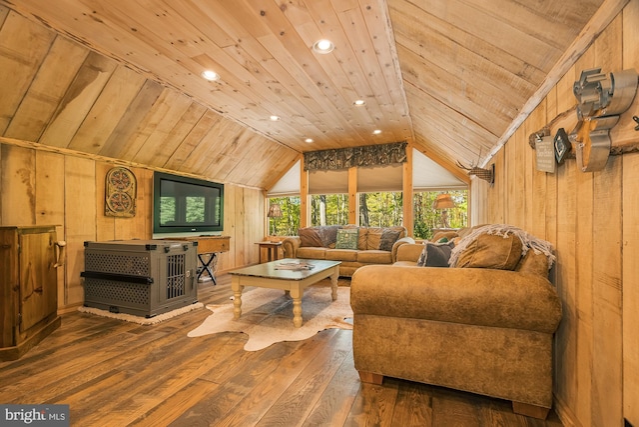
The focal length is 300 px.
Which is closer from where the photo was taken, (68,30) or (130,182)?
(68,30)

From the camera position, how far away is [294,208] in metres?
7.03

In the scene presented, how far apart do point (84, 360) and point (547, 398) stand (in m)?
2.79

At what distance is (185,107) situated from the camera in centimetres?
362

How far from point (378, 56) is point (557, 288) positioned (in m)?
2.14

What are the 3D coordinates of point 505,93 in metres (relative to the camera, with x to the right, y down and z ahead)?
(1.22, -0.78, 1.94)

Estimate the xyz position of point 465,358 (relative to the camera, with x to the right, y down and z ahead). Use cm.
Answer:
(76, 76, 155)

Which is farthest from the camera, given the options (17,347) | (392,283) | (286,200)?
(286,200)

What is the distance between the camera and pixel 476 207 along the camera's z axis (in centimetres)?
442

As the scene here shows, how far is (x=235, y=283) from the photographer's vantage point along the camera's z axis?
9.29ft

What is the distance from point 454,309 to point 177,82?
3260 mm

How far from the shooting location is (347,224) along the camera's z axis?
5.76 meters

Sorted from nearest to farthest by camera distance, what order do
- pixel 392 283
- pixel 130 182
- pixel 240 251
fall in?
pixel 392 283 < pixel 130 182 < pixel 240 251

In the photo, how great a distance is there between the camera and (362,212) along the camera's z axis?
21.3 ft

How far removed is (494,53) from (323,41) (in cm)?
125

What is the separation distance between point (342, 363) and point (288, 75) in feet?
8.41

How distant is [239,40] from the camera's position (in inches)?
90.9

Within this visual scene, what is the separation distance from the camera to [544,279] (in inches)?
57.6

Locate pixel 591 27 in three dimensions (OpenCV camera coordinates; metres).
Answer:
(1.02, -0.70, 1.11)

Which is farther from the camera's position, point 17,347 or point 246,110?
point 246,110

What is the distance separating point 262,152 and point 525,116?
169 inches

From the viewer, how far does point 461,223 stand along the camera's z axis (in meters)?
5.84

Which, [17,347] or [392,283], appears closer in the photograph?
[392,283]
